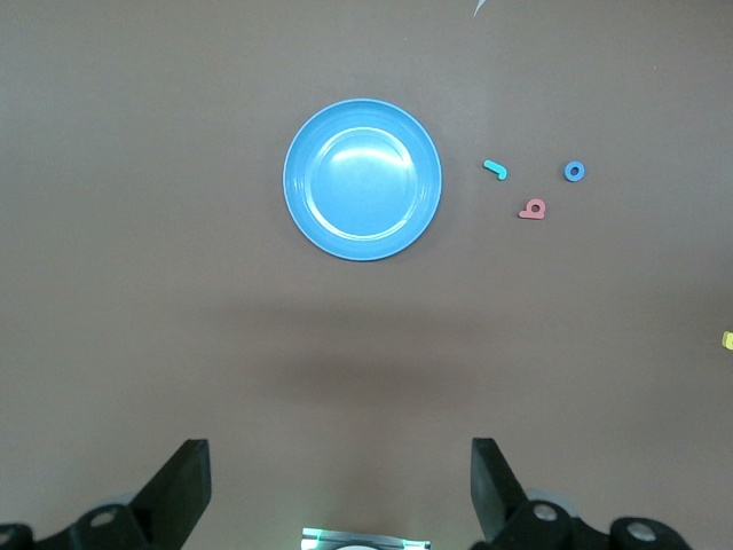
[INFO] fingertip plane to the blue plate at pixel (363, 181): 16.5 inches
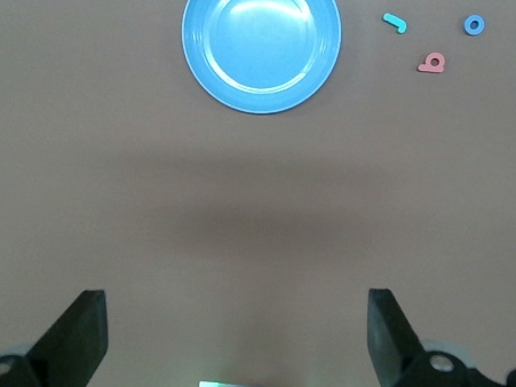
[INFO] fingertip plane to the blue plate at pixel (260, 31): 16.4 inches
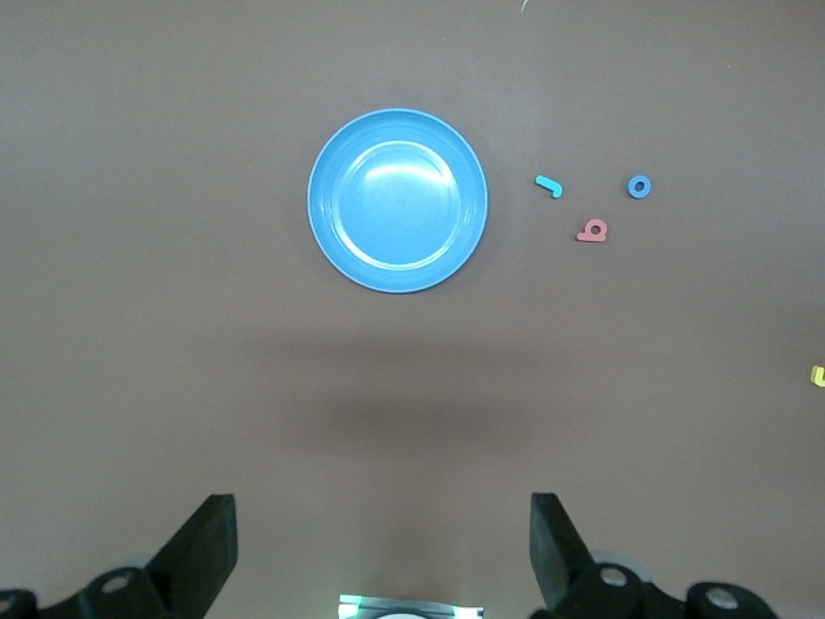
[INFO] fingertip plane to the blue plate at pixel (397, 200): 16.3 inches
